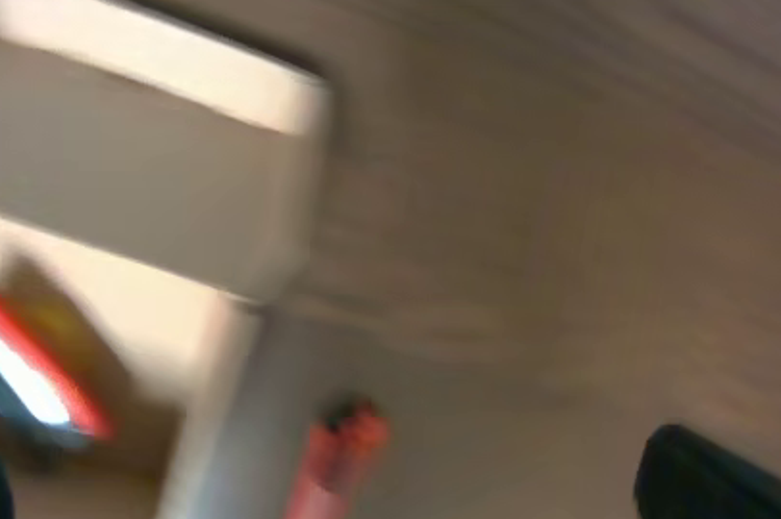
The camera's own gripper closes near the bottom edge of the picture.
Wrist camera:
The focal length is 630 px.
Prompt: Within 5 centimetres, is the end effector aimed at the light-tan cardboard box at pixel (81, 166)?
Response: no

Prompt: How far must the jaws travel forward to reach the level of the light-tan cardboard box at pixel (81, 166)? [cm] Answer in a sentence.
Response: Depth-wise, along the approach, the light-tan cardboard box at pixel (81, 166) lies in front of the fingers by 22.9 centimetres.

